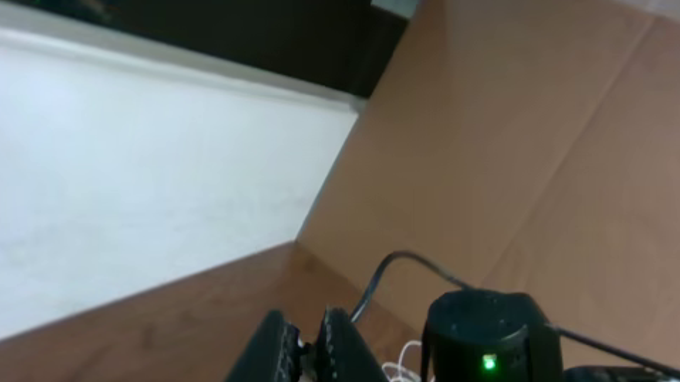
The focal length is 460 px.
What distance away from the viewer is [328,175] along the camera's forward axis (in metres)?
1.110

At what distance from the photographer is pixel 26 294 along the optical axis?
0.515 m

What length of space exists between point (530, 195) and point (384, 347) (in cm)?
41.8

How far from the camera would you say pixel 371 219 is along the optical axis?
1.074 m

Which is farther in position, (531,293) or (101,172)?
(531,293)

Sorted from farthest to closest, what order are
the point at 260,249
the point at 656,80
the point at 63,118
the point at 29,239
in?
1. the point at 260,249
2. the point at 656,80
3. the point at 29,239
4. the point at 63,118

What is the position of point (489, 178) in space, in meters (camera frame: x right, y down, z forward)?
(0.301, -0.027, 0.962)

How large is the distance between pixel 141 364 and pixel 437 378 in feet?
1.544

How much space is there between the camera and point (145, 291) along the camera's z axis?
0.724 metres

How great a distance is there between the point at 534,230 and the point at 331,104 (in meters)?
0.472

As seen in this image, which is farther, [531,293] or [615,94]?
[531,293]

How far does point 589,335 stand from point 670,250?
211mm

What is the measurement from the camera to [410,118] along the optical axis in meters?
1.017

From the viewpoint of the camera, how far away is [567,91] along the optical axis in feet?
2.929

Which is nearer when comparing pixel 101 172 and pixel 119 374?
pixel 101 172

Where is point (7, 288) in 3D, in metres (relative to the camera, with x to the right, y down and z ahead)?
(-0.368, 0.109, 0.486)

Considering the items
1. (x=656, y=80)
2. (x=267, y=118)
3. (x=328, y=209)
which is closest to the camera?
(x=267, y=118)

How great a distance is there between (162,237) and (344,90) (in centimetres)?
52.3

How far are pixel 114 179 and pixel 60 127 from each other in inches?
4.40

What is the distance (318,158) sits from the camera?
1.021 meters

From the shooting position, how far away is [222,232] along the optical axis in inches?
32.83

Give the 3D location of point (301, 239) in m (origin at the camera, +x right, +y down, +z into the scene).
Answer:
(-0.098, 0.119, 1.158)

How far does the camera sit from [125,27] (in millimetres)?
508
